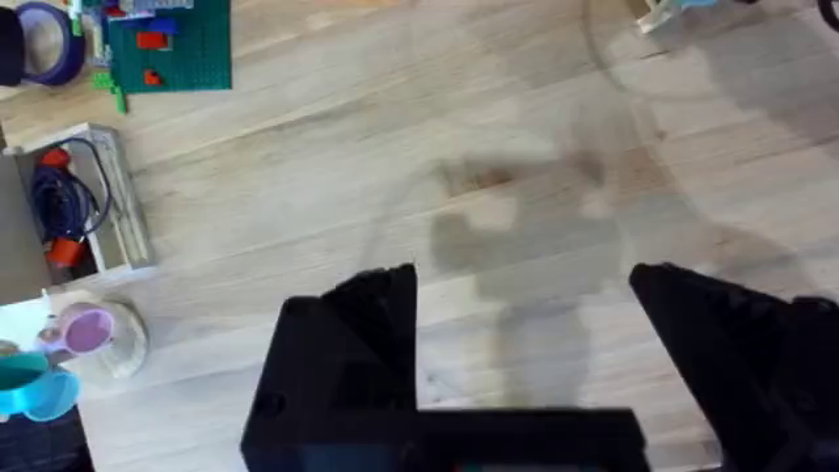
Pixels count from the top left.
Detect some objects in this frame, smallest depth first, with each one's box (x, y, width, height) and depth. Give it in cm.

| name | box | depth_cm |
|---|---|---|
| light blue cup | [0, 353, 79, 69] | 49.7 |
| pink plastic cup | [39, 303, 76, 52] | 56.1 |
| blue lego brick | [146, 17, 31, 18] | 56.2 |
| red lego brick | [136, 31, 32, 19] | 56.7 |
| dark blue cable | [30, 138, 83, 103] | 57.0 |
| white wooden box | [0, 123, 153, 182] | 57.8 |
| green lego baseplate | [109, 0, 123, 94] | 58.0 |
| red lego brick | [144, 69, 19, 16] | 58.2 |
| blue tape roll | [16, 1, 69, 86] | 58.7 |
| green lego brick | [92, 71, 23, 18] | 59.4 |

